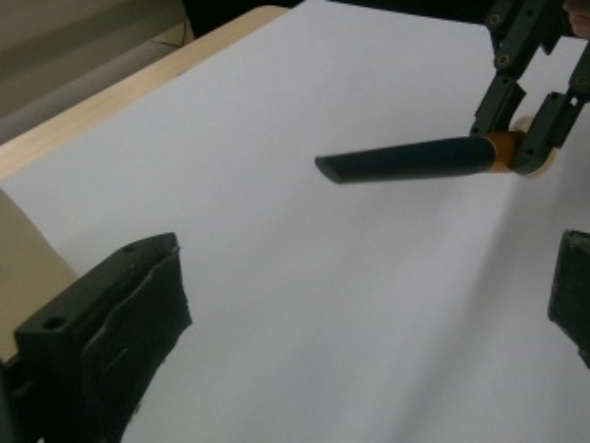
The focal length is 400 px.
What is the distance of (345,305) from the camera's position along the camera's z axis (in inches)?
9.86

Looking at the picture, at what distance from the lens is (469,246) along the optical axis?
0.270 m

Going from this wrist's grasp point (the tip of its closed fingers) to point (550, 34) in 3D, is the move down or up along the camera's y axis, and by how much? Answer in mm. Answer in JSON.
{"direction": "up", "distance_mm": 108}

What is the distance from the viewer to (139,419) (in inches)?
8.61

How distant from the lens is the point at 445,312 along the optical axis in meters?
0.238

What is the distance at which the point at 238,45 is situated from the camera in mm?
543

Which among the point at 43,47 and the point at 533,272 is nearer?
the point at 533,272

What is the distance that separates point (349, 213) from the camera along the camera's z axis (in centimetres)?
30.5

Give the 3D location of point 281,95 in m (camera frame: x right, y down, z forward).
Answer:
(-0.014, -0.138, 0.439)

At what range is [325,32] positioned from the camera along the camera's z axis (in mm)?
543

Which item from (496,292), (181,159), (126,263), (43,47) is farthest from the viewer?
(43,47)

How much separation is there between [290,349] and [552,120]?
0.596ft

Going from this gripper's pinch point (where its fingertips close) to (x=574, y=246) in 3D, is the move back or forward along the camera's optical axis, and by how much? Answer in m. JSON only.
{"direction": "back", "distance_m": 0.032}

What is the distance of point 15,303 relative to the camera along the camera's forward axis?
22.8 centimetres

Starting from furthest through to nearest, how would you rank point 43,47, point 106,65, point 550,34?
point 106,65, point 43,47, point 550,34

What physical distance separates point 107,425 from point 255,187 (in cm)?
27.8

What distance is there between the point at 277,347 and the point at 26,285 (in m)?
0.142

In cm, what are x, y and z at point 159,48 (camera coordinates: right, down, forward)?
(-58.2, -74.7, 177.7)

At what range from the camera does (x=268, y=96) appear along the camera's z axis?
0.438m

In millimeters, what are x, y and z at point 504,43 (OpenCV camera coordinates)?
(109, -92, 198)

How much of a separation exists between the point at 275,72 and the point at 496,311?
1.196ft

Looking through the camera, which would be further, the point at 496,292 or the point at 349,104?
the point at 349,104

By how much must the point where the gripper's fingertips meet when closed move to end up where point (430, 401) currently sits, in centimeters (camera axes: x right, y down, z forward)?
(5.3, 8.7, 9.2)

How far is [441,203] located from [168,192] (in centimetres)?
22.4

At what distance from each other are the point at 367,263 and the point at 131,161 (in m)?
0.245

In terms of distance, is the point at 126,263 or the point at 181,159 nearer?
the point at 126,263

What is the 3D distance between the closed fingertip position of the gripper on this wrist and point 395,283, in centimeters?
15.6
